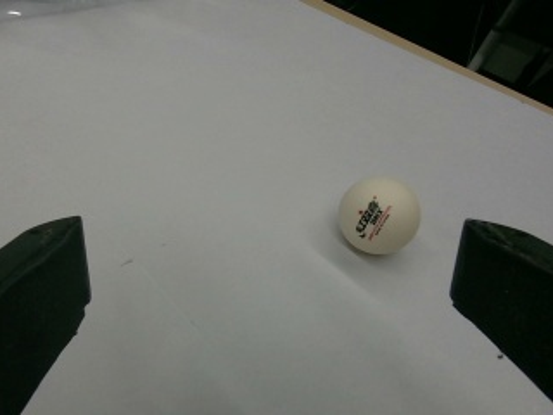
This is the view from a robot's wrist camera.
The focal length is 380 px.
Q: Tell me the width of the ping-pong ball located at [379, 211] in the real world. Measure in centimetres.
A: Best guess: 3.6 cm.
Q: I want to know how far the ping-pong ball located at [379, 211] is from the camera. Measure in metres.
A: Around 0.174 m.
